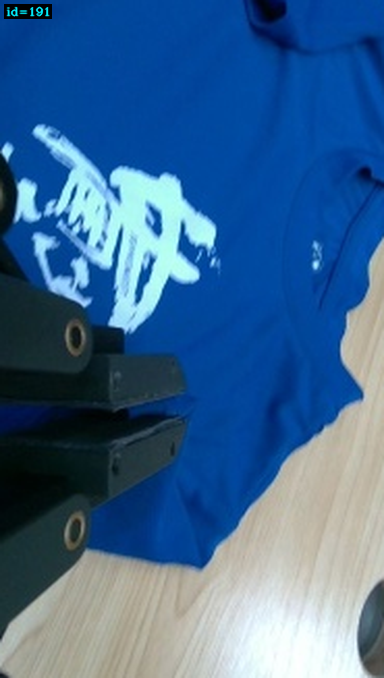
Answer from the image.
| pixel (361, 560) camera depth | 22.3 cm |
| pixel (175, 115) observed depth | 18.1 cm |
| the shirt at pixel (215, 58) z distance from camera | 19.5 cm |
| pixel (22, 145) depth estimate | 14.4 cm |
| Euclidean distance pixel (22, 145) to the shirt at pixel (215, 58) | 9.9 cm |
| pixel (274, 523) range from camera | 19.2 cm |
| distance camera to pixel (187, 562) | 16.0 cm |
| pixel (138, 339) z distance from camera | 16.0 cm |
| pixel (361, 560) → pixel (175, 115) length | 22.3 cm |
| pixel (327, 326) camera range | 21.6 cm |
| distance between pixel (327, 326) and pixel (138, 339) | 10.0 cm |
